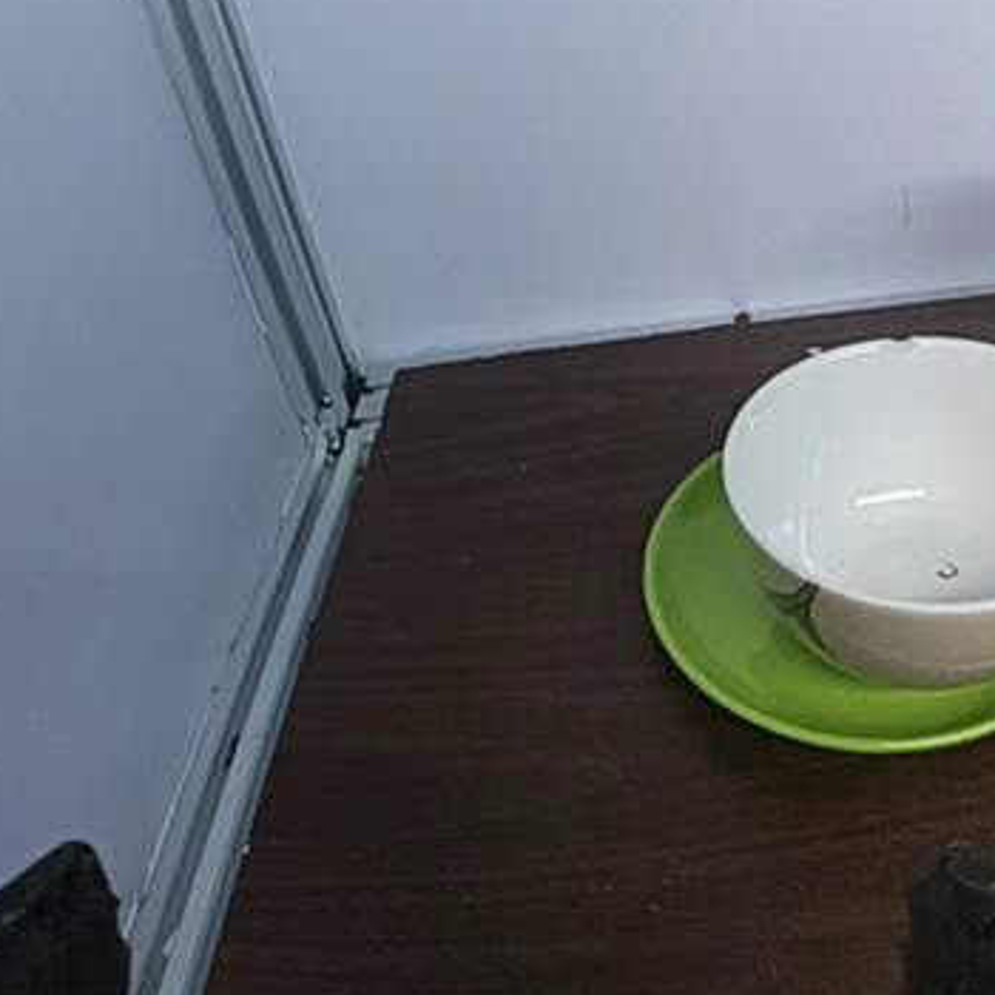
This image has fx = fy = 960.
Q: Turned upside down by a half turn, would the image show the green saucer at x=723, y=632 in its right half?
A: No.
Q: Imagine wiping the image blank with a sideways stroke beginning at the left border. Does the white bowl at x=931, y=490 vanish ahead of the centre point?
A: No.
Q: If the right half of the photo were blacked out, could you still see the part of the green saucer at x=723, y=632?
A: No.
